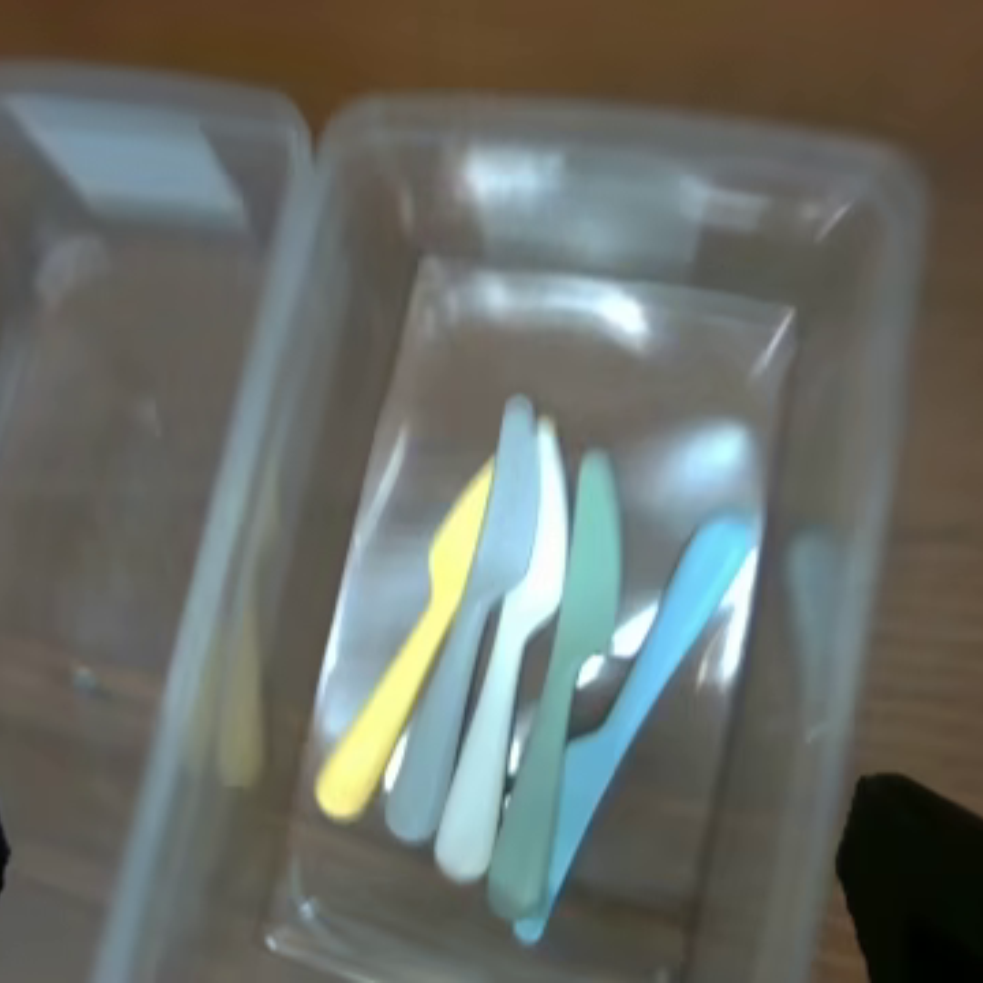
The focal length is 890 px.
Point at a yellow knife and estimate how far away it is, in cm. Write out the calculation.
Location: (348, 782)
Opposite edges: (331, 817), (487, 496)
Span in the image = sqrt((487 - 331)**2 + (817 - 496)**2) = 357 px
Actual span ~ 14.2 cm
Depth = focal length * actual span / span in the image = 890 * 14.2 / 357 = 35.4 cm
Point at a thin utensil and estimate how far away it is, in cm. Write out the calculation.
Location: (511, 514)
Opposite edges: (409, 842), (534, 427)
Span in the image = sqrt((534 - 409)**2 + (842 - 427)**2) = 433 px
Actual span ~ 17.0 cm
Depth = focal length * actual span / span in the image = 890 * 17.0 / 433 = 34.9 cm
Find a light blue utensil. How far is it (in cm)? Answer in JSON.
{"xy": [724, 542], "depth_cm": 33.3}
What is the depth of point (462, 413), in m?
0.372
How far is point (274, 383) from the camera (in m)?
0.292
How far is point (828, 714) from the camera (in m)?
0.244
